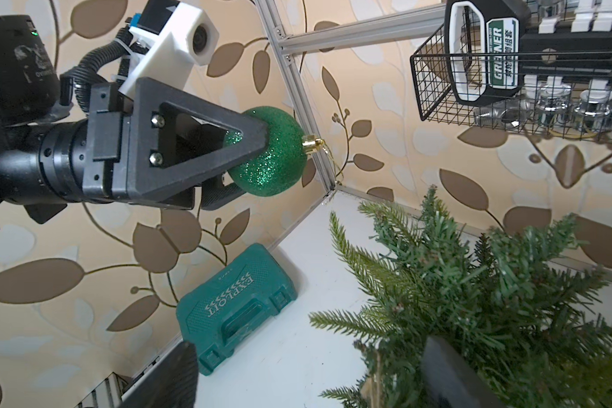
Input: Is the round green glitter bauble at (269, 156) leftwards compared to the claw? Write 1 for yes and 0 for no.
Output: 1
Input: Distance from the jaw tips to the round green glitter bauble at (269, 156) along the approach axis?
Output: 4.2 in.
